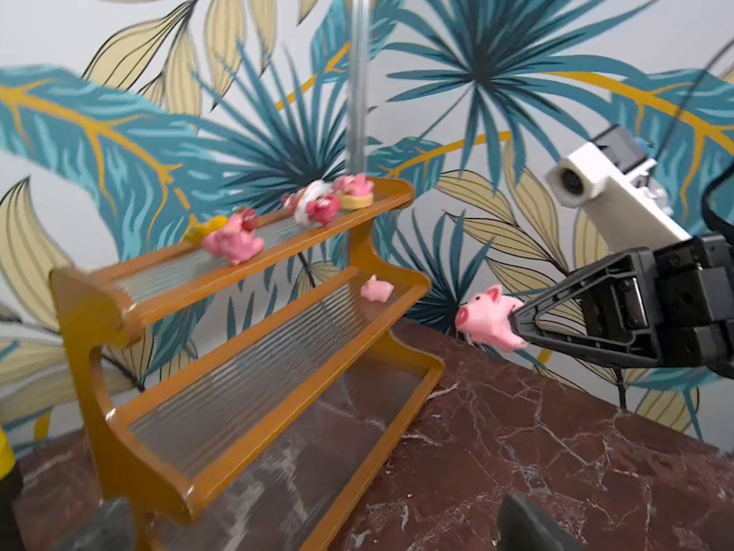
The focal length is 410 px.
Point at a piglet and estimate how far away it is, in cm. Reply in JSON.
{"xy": [481, 319], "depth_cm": 25.6}
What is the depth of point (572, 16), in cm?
60.5
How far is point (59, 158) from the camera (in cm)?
53.9
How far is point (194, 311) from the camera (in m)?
0.740
